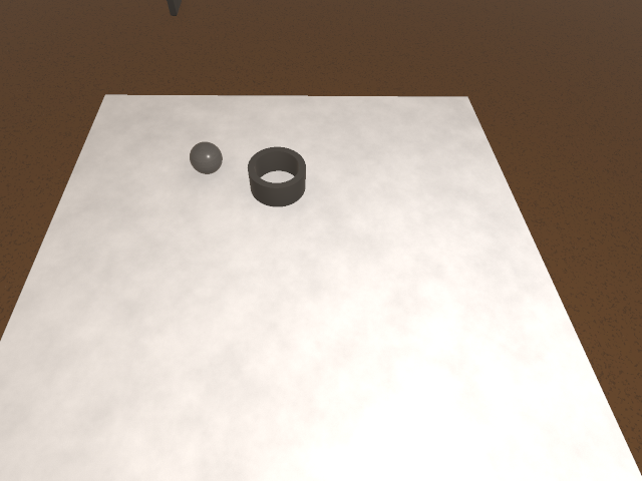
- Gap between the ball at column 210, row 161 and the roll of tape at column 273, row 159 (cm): 5.6cm
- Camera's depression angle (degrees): 55°
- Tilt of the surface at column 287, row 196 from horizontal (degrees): 90°
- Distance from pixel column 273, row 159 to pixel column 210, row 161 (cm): 11.0cm
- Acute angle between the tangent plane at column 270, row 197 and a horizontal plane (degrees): 90°
